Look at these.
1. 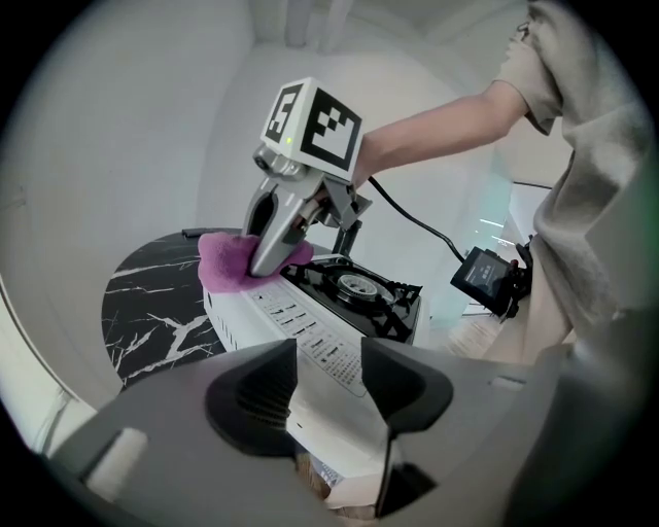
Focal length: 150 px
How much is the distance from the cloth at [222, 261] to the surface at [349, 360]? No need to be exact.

approx. 0.14 m

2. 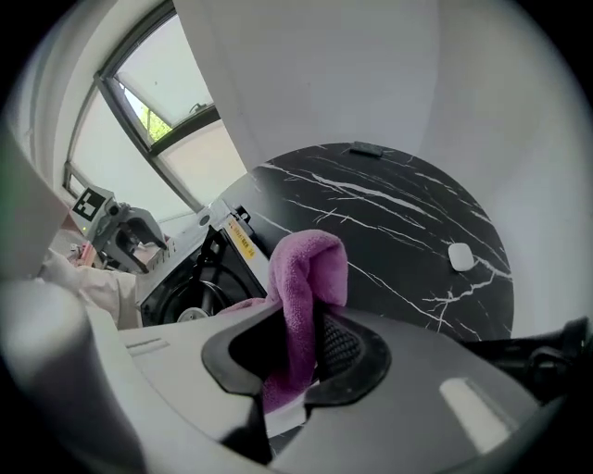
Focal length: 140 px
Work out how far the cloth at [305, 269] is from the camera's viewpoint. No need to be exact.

approx. 0.09 m

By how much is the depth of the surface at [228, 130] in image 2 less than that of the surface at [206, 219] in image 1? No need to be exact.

0.37 m

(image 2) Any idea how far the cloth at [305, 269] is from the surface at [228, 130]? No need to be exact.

approx. 0.76 m

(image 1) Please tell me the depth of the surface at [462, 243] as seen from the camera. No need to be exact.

approx. 1.47 m

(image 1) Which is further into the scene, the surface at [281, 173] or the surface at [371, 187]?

the surface at [371, 187]

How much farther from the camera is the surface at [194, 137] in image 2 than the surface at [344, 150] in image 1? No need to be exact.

0.70 m

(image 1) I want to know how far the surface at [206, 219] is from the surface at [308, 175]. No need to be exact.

approx. 1.17 m

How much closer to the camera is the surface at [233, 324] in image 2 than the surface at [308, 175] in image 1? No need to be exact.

0.06 m

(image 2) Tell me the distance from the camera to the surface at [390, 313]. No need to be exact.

approx. 0.16 m

